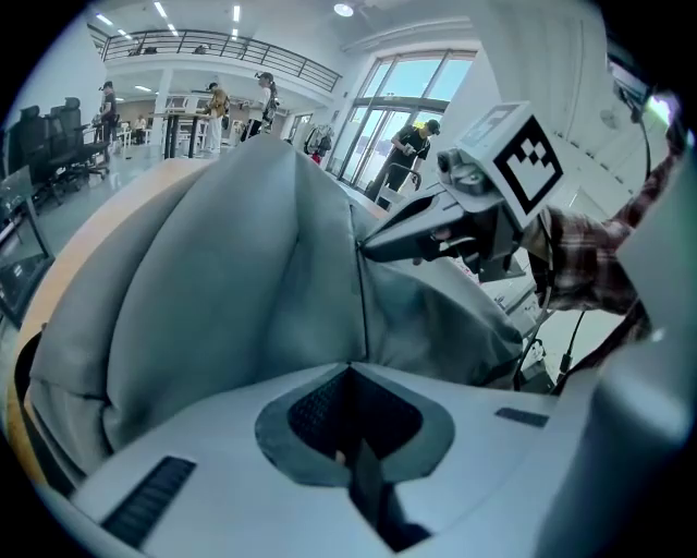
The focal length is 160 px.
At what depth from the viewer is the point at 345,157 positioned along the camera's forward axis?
4.18m

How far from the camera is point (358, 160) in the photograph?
3887 millimetres

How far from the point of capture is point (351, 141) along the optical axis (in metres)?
3.95

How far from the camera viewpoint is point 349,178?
4.27 m

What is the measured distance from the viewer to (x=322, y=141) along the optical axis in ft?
13.73

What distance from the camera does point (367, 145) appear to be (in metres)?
3.55

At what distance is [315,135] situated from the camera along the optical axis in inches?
166.21

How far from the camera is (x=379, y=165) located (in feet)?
11.50

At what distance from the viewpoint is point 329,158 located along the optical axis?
15.415 feet
